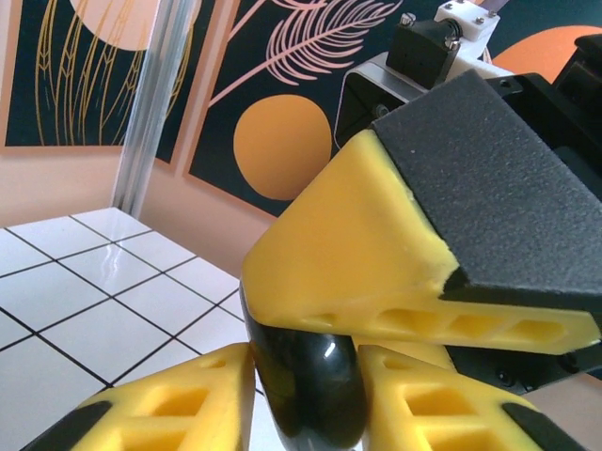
Input: I need to know: is the glossy black case seen at x=306, y=377 over 150 millimeters from the camera? Yes or no?
Output: no
Input: What depth does the camera see the spot at x=182, y=157 at? (in millimeters) Number only.
Output: 692
Input: Need the camera-distance difference: the spot at x=65, y=345 minus the spot at x=288, y=362. (in millimeters) Number only.
Output: 308
Input: Tell me the distance between the spot at x=197, y=237 and the glossy black case seen at x=306, y=377. (in millimeters) Number only.
Output: 672
Input: distance from camera to the spot at x=587, y=353? (in millimeters) Number only.
Output: 95
Input: The spot at x=292, y=112 further away than the spot at x=197, y=237? Yes or no?
Output: no
